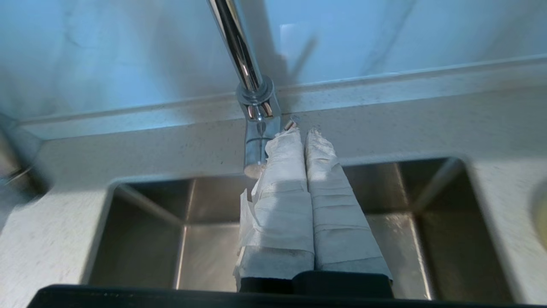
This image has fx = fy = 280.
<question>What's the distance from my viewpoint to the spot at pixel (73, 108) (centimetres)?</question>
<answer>43.8 centimetres</answer>
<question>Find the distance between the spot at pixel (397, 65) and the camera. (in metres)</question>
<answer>0.371 metres</answer>
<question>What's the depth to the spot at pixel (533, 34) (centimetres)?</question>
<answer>33.6 centimetres</answer>
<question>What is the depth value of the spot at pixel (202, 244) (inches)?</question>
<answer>22.9 inches</answer>
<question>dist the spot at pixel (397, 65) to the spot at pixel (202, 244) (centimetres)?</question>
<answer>49.4 centimetres</answer>
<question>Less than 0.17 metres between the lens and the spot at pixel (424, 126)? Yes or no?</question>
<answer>no</answer>
